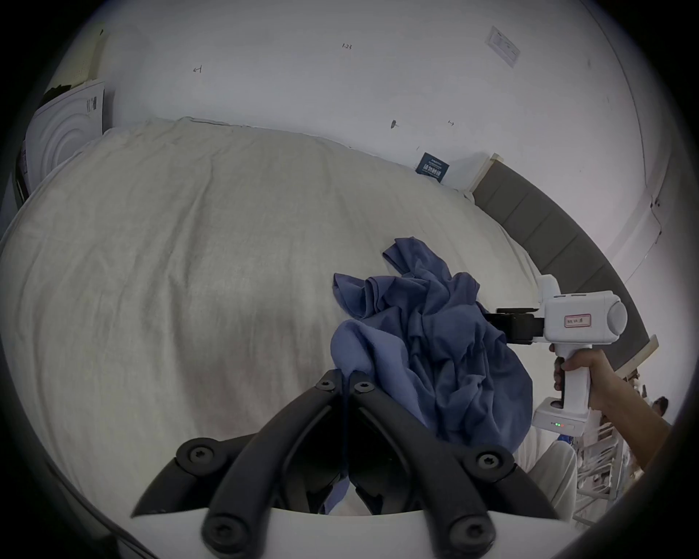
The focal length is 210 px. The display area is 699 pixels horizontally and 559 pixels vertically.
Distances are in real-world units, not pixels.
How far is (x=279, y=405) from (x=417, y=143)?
3.779ft

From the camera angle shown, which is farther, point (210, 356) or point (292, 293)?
point (292, 293)

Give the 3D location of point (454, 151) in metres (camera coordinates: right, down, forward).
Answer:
(0.577, -0.710, 0.902)

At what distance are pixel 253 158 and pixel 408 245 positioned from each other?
0.390m

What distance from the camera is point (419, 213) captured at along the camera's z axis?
0.489 metres

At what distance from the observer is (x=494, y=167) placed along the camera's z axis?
0.842 meters

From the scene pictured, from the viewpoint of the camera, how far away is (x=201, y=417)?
0.355 ft

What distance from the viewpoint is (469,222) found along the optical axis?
0.631 metres

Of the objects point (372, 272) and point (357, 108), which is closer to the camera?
point (372, 272)

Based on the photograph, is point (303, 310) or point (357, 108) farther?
point (357, 108)

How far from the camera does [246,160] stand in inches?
14.71

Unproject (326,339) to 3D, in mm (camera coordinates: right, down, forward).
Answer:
(-23, 58, 197)

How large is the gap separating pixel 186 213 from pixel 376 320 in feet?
0.940

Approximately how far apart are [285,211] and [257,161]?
21.2 centimetres

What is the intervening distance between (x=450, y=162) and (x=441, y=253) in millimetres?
906

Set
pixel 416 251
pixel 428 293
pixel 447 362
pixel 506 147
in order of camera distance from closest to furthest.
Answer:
1. pixel 447 362
2. pixel 428 293
3. pixel 416 251
4. pixel 506 147

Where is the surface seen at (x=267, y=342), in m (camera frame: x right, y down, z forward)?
(-0.074, 0.056, 0.172)

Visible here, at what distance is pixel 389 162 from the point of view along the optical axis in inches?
32.73

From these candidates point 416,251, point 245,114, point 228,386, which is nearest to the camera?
point 228,386

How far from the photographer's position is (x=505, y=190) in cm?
77.7

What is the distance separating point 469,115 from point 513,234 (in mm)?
666

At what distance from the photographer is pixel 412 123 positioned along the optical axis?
0.789 m

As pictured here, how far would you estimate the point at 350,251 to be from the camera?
29.0 cm
